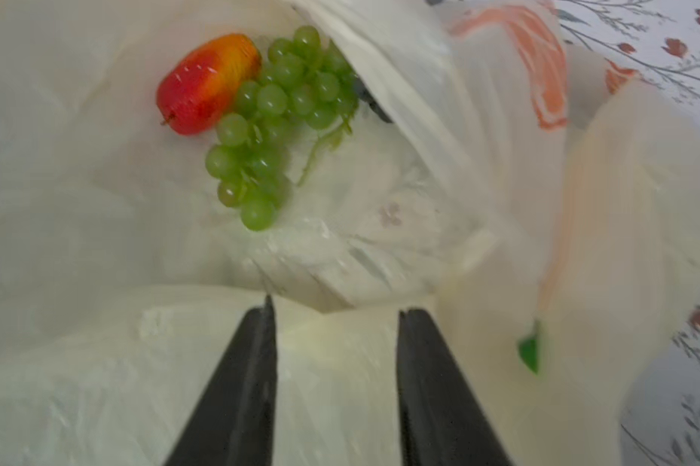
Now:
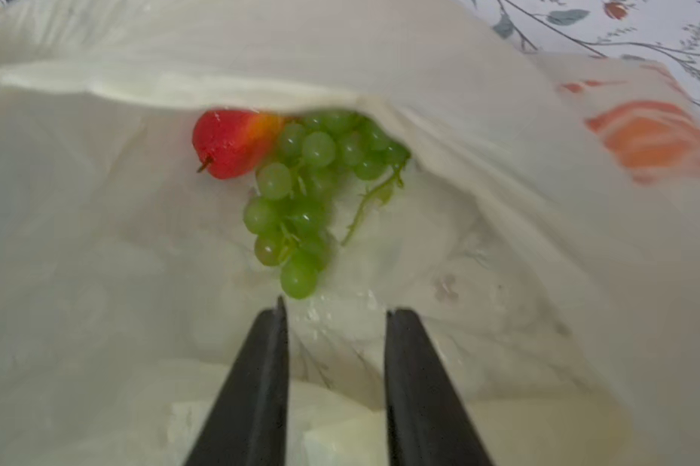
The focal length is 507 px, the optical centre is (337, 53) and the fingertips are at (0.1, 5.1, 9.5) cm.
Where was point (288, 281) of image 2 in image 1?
[248, 216]
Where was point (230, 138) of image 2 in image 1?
[191, 95]
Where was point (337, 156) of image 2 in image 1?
[290, 107]
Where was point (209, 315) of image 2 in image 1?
[177, 251]
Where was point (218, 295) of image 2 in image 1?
[186, 234]
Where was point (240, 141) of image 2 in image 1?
[200, 97]
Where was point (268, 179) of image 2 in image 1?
[227, 129]
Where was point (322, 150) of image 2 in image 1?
[275, 101]
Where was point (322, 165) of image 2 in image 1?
[276, 115]
